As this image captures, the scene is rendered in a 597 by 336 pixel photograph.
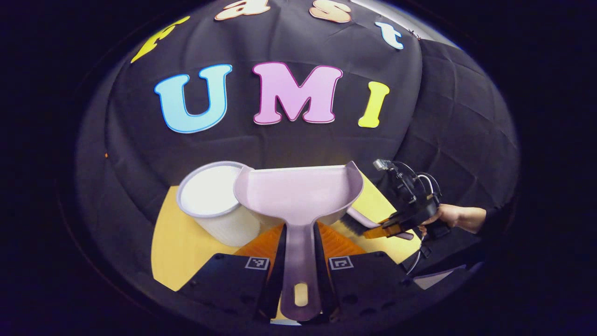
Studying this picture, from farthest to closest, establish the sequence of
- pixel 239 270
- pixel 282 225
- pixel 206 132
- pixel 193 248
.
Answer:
pixel 206 132 → pixel 193 248 → pixel 282 225 → pixel 239 270

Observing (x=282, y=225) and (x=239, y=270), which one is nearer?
(x=239, y=270)

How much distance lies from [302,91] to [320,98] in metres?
0.10

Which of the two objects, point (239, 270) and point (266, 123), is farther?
point (266, 123)

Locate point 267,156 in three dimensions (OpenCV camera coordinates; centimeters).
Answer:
(-16.4, -8.5, 76.6)

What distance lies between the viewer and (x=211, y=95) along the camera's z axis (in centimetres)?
47.5

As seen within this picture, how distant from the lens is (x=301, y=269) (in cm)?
9.6

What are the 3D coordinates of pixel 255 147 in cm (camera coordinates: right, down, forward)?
(-21.1, -13.0, 71.3)

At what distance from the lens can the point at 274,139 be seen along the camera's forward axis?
0.71m

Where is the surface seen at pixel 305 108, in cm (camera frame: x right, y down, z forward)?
(3.5, -32.6, 63.9)

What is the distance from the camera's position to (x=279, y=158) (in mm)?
797

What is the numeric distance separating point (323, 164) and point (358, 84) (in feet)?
1.88

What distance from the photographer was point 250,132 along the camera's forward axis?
654mm

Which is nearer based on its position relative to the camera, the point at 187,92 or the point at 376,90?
the point at 187,92

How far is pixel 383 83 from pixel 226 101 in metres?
0.84

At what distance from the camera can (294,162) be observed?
837 millimetres

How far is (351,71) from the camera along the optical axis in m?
0.54

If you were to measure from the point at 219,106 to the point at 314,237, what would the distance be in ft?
2.16

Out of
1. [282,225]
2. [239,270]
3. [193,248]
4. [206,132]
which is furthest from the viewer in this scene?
[206,132]

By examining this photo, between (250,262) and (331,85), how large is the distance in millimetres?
749

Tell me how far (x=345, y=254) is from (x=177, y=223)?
74.6 cm

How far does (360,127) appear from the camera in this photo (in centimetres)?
78.8

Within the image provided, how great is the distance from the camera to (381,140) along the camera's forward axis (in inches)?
35.81
